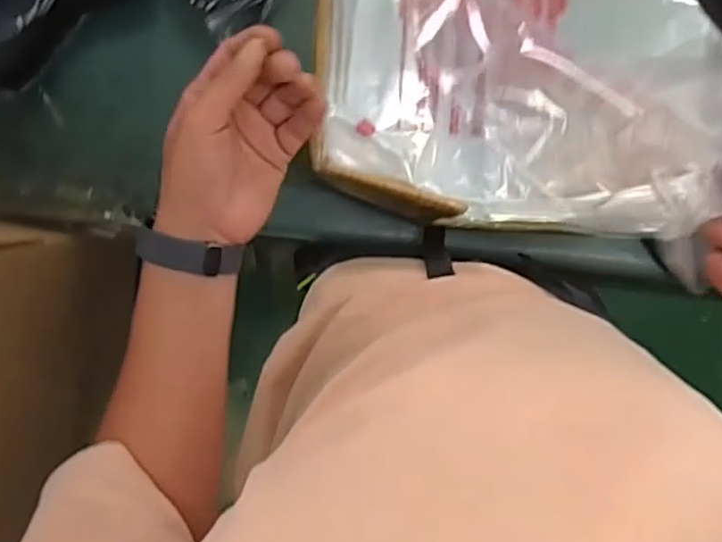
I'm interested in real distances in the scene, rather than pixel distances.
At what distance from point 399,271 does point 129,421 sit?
269mm

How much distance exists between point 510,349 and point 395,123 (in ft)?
1.303

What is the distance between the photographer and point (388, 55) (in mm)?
704

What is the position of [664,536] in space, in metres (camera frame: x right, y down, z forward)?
(0.105, 0.093, 0.253)

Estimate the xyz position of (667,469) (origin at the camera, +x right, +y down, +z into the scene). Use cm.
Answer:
(12.5, 8.2, 29.6)

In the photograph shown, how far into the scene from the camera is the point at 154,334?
427mm

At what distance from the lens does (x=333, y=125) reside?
697mm

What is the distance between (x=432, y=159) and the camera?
720 millimetres

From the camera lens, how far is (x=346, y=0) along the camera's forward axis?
697 mm

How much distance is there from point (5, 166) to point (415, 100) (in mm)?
526

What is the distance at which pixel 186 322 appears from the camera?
0.436 metres

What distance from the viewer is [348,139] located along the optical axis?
68.3 centimetres

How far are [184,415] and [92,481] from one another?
0.258ft

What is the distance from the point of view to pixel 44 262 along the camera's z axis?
73.7 centimetres

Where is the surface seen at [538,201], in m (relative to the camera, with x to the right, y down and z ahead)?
(0.179, -0.074, 0.703)

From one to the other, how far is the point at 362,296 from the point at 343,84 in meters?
0.299

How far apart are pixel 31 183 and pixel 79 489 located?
1.869 ft

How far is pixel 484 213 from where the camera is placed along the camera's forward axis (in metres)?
0.720
